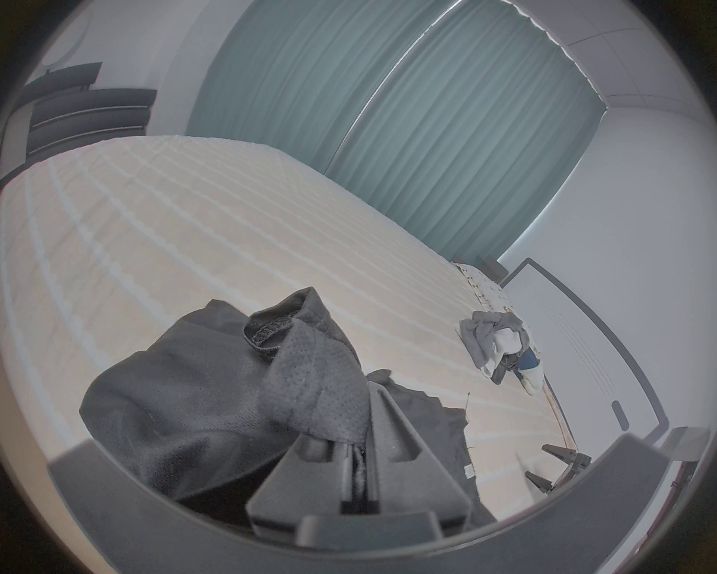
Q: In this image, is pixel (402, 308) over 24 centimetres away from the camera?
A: Yes.
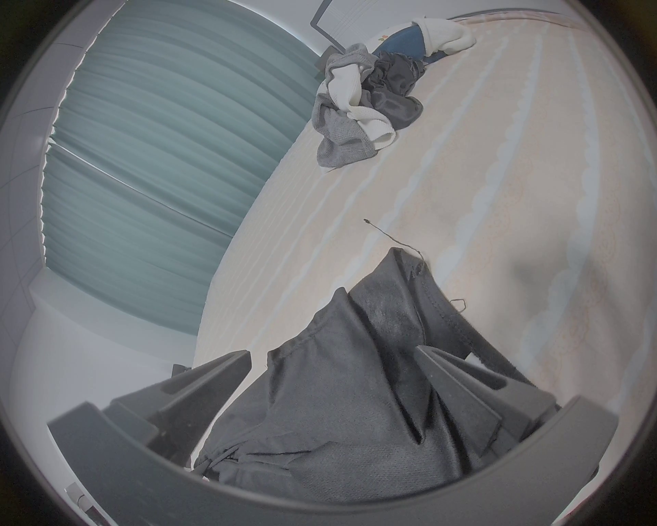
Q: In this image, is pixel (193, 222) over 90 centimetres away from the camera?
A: Yes.
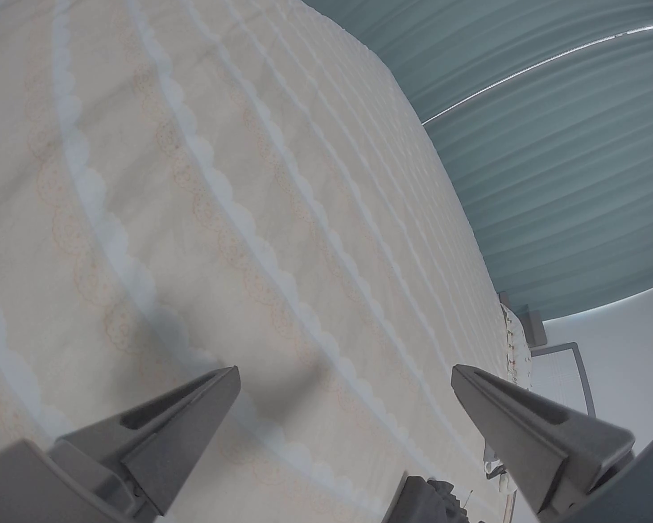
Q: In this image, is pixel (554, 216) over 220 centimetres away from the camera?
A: No.
